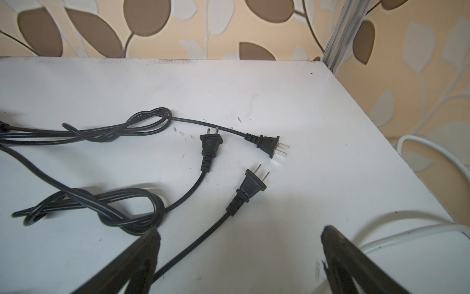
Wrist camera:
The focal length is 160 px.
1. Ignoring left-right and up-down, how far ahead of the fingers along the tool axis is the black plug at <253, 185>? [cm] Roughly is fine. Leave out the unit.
8
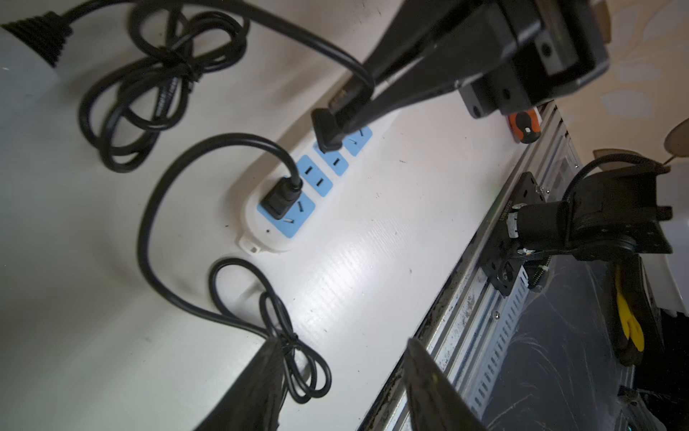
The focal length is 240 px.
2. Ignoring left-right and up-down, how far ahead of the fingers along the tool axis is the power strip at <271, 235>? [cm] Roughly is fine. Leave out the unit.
9
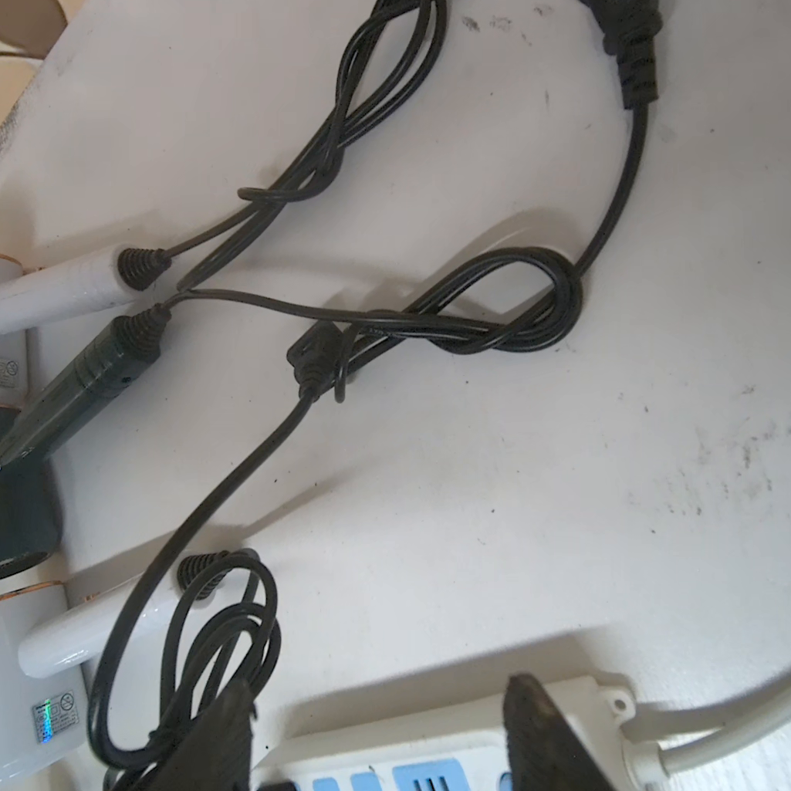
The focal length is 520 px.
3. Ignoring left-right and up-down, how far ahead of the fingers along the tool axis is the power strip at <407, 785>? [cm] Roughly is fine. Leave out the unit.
6
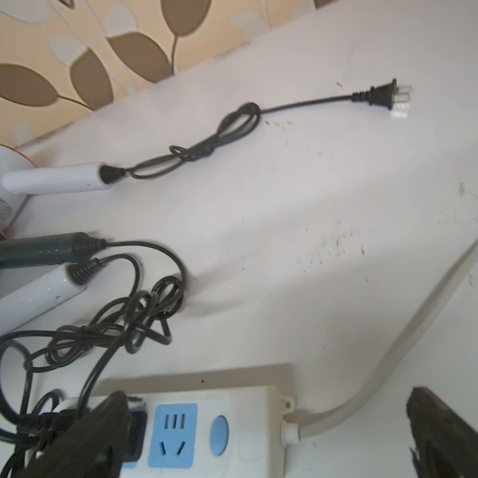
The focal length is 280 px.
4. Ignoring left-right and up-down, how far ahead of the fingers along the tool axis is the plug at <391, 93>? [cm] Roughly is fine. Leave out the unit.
27
